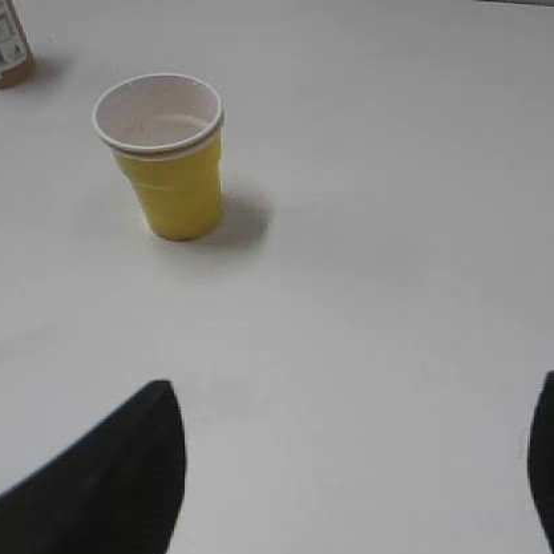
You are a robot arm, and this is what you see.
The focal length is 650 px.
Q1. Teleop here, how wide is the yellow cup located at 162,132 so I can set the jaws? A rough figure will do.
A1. 0.06 m

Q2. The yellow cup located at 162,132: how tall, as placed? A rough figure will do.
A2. 0.08 m

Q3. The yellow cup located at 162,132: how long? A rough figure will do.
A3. 0.10 m

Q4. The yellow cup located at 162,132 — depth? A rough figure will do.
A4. 0.41 m

